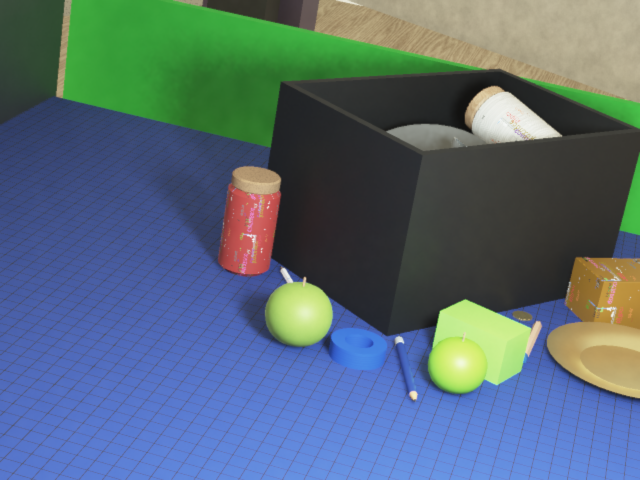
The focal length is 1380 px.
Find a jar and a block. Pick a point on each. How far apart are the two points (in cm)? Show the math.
Jar: pixel (249, 221), depth ~ 162.6 cm
Block: pixel (488, 335), depth ~ 149.2 cm
Offset in the image plane ~ 29.4 cm
Depth offset = 162.6 - 149.2 = 13.4 cm
Straight-line distance = sqrt(offset in the image plane**2 + depth offset**2) = sqrt(29.4**2 + 13.4**2) = 32.3 cm
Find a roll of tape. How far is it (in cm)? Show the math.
Location: (357, 349)
Opposite edges: (330, 343), (385, 354)
Apparent span = sqrt((385 - 330)**2 + (354 - 343)**2) = 56 px
Real span ~ 6.2 cm
Depth = focal length * real span / apparent span = 1380 * 6.2 / 56 = 152.8 cm
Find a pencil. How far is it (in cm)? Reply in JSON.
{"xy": [532, 339], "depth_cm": 160.0}
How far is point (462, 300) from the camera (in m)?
1.627
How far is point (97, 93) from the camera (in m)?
2.262
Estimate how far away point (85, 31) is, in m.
2.231
